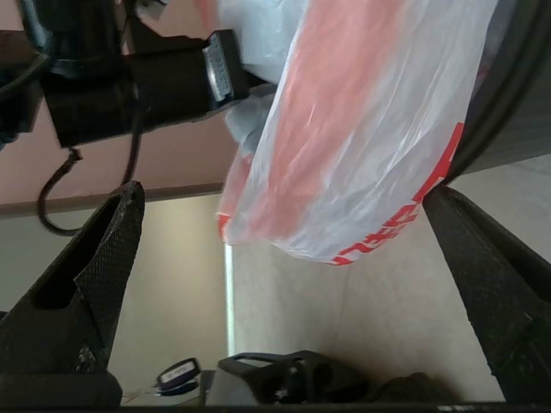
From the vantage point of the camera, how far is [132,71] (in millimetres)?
273

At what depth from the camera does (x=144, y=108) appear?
0.928ft

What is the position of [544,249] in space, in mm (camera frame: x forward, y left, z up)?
(424, -298, -48)

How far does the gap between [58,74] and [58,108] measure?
24 millimetres

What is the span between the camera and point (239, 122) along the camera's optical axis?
12.77 inches

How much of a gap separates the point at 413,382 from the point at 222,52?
0.469 m

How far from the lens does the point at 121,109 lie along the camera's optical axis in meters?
0.278

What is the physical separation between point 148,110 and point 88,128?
4.7cm

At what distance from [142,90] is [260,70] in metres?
0.095

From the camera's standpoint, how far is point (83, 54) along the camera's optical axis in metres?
0.246

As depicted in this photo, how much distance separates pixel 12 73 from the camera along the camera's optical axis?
247 millimetres

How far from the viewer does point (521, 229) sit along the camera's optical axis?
43.7 cm

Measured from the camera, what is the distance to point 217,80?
296 mm

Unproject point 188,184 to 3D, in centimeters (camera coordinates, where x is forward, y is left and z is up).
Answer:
(78.1, 18.8, 4.8)

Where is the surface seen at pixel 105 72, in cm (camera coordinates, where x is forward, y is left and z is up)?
(26.3, 12.5, 9.8)

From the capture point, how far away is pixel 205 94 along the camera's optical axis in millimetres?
300
